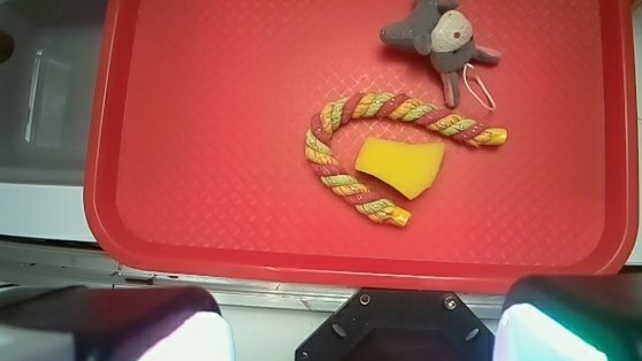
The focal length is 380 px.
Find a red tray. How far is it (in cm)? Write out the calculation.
Location: (229, 67)
Edges: (99, 72), (634, 110)
Span in the image = √((634 - 99)² + (110 - 72)²) = 536 px
Actual span ≈ 41.5 cm
Depth = focal length · actual span / span in the image = 380 · 41.5 / 536 = 29.4 cm
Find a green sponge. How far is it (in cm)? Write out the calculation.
Location: (398, 166)
Edges: (356, 165), (437, 172)
Span in the image = √((437 - 356)² + (172 - 165)²) = 81 px
Actual span ≈ 6.0 cm
Depth = focal length · actual span / span in the image = 380 · 6.0 / 81 = 28.1 cm
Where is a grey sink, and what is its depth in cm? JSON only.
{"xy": [46, 90], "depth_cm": 31.5}
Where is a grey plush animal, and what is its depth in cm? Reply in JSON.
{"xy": [442, 38], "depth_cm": 27.0}
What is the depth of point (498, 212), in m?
0.287
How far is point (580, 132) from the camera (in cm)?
29.0
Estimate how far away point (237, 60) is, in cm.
30.1
